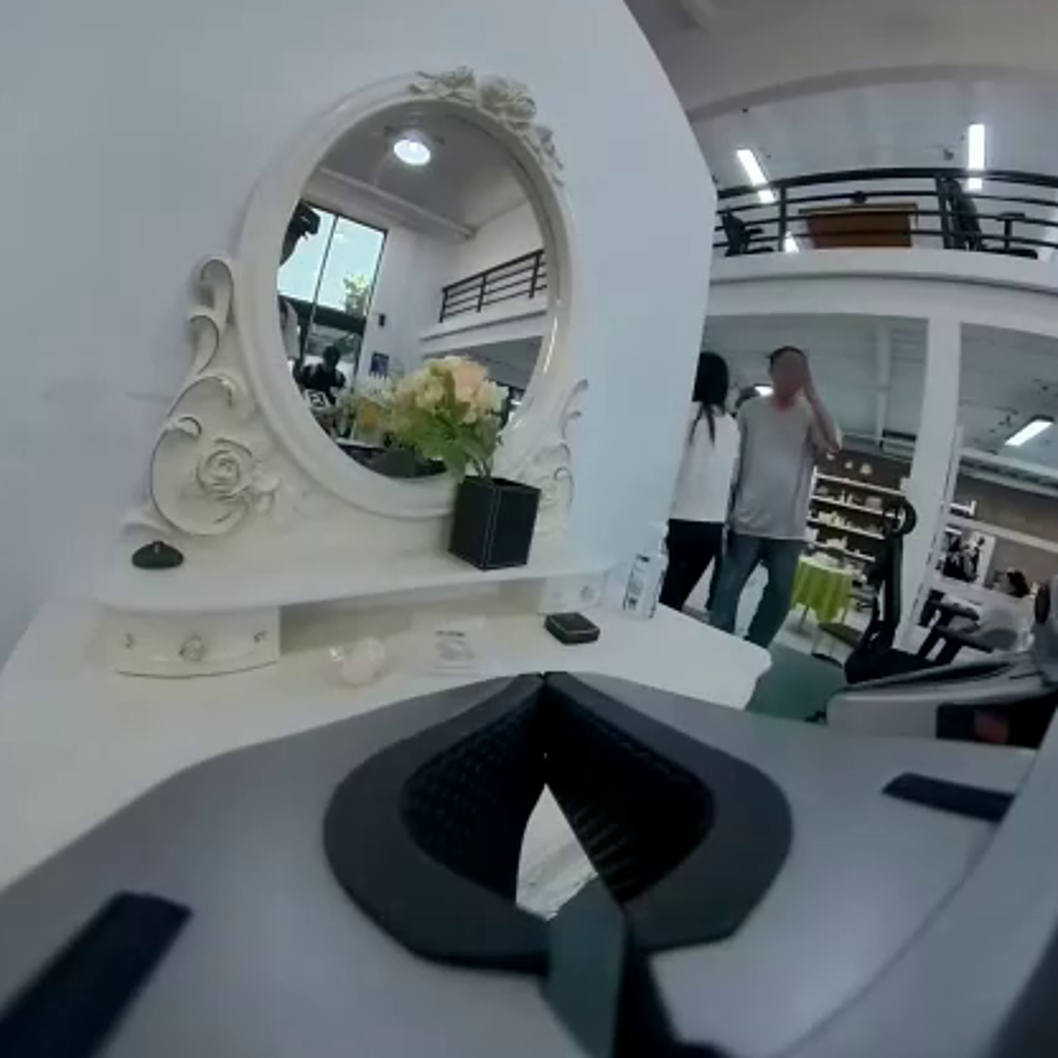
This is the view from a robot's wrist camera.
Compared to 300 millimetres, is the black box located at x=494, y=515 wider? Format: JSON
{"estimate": false}

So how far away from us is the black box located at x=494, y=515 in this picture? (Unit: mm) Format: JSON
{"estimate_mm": 509}

